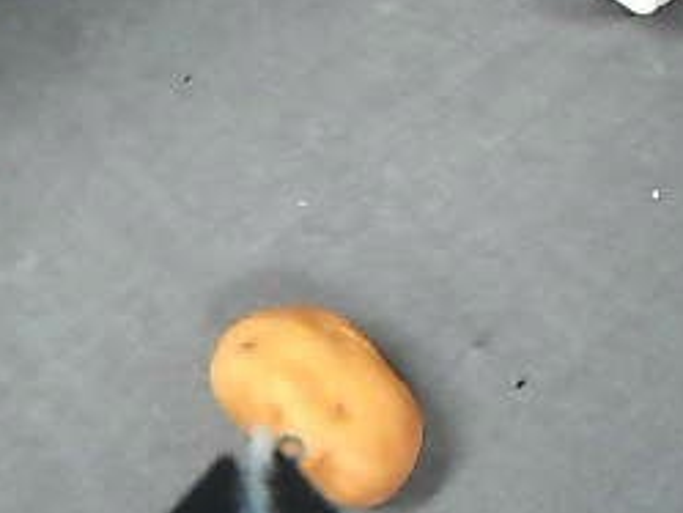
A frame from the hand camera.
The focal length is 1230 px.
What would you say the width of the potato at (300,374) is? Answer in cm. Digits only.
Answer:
4.8
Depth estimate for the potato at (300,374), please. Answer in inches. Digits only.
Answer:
18.5
